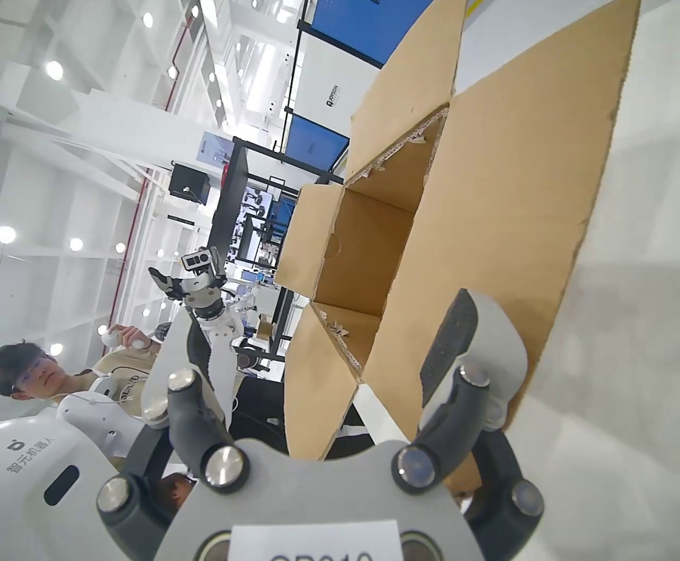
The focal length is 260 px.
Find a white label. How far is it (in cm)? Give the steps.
Position in the image: (357, 540)
Endpoints: (230, 540), (399, 540)
Span in the image = 399 - 230 = 169 px
Physical span: about 3.4 cm
Depth = focal length * physical span / span in the image = 260 * 3.4 / 169 = 5.2 cm
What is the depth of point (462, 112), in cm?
18.6
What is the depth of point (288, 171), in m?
4.273
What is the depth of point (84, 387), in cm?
93.4
